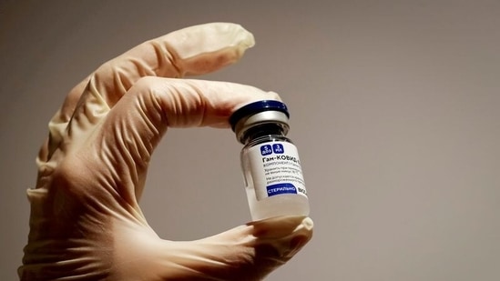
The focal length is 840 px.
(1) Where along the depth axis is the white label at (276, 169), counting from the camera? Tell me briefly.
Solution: About 28.1 cm.
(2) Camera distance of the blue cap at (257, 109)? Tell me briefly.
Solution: 29.5 cm from the camera.
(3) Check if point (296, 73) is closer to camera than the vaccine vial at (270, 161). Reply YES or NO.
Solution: NO.
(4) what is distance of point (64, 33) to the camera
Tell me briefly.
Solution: Maybe 43.8 cm.
